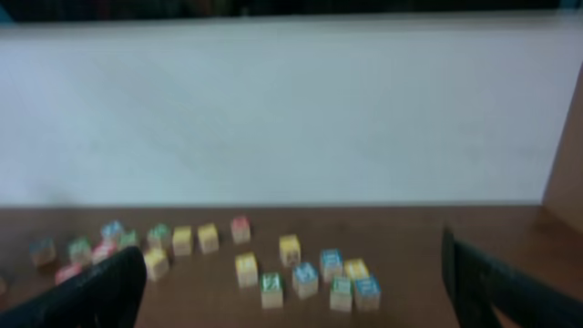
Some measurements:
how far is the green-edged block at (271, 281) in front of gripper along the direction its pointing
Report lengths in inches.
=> around 9.6 in
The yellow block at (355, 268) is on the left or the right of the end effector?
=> right
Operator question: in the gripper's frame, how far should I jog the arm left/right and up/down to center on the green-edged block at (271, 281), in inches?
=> 1.0 in to the left; 10.3 in down
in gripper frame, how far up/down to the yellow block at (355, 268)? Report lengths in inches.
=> 10.3 in down
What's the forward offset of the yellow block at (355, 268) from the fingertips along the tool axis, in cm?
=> around 27.2 cm
